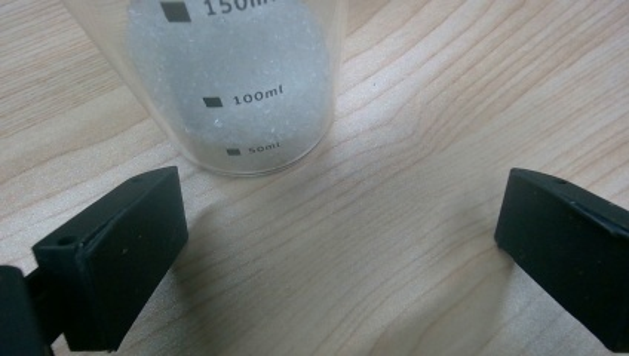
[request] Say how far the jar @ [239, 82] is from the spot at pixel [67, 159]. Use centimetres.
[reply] 11 centimetres
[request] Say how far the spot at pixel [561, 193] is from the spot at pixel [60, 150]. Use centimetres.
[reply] 19 centimetres
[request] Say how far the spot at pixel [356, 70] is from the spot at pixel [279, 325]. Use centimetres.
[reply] 12 centimetres
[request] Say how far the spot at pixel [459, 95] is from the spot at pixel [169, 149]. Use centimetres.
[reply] 14 centimetres
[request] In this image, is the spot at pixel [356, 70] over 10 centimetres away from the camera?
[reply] Yep
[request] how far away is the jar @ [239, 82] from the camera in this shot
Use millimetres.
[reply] 85 millimetres
